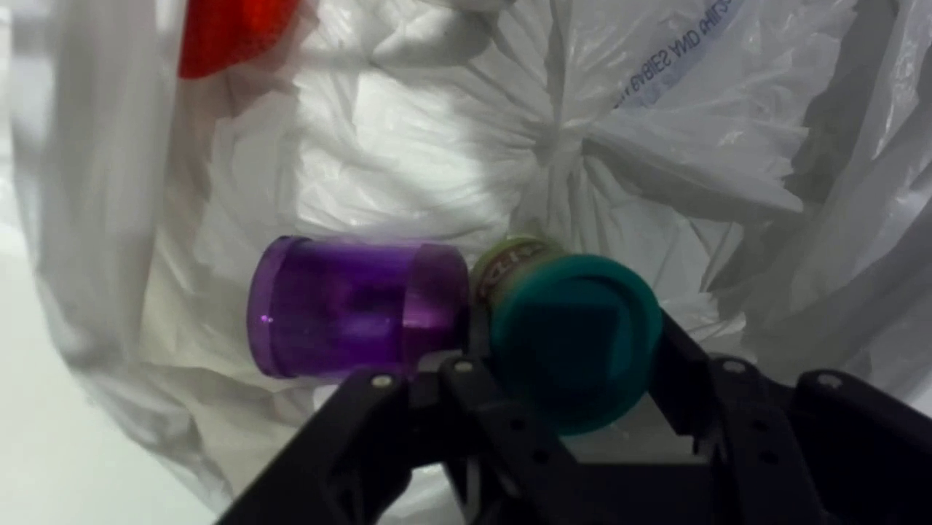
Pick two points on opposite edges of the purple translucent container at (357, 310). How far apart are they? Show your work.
Real size ≈ 5.9 cm
Edge pixels: (248, 307), (467, 310)
Size in the image = √((467 - 248)² + (310 - 307)²) = 219 px
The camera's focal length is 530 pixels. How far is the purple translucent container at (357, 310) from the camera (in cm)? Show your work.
Distance from the camera = focal length × real size / size in the image = 530 × 5.9 / 219 = 14.3 cm
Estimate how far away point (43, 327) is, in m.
0.193
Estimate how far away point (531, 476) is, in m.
0.082
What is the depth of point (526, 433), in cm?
9.4
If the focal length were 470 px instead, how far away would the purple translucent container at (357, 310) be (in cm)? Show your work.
Distance from the camera = focal length × real size / size in the image = 470 × 5.9 / 219 = 12.7 cm
